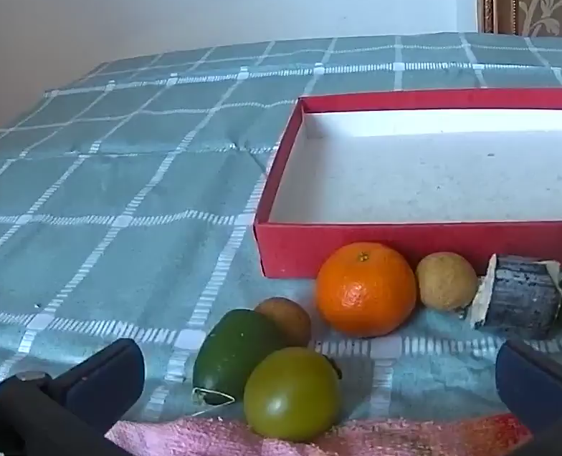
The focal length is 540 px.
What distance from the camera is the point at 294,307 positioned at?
0.752ft

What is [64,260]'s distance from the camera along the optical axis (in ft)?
1.050

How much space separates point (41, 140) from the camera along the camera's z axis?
517 mm

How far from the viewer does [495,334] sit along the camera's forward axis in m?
0.220

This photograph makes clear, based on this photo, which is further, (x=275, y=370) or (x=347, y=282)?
(x=347, y=282)

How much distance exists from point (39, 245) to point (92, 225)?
0.040m

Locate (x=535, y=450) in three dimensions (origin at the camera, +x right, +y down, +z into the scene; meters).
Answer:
(0.037, 0.033, 0.068)

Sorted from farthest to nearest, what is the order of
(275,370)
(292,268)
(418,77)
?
(418,77) → (292,268) → (275,370)

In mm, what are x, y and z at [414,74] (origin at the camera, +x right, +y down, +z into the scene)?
(144, -168, 553)

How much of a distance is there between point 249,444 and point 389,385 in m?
0.065

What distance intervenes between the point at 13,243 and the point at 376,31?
2.642 feet

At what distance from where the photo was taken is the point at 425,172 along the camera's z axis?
35.0 centimetres

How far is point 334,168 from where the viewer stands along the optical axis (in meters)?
0.370

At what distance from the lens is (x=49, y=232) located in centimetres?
35.2

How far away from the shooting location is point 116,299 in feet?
0.910

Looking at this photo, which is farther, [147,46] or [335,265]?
[147,46]

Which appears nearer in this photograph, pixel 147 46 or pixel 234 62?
pixel 234 62

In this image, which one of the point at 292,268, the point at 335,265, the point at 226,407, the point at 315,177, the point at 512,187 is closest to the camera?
the point at 226,407

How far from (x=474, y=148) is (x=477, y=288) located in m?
0.172

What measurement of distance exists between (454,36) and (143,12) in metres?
0.566

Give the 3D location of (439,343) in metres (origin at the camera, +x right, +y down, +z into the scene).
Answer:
(0.068, 0.051, 0.221)

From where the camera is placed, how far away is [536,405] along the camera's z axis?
102 mm

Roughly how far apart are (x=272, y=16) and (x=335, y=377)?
0.867 m
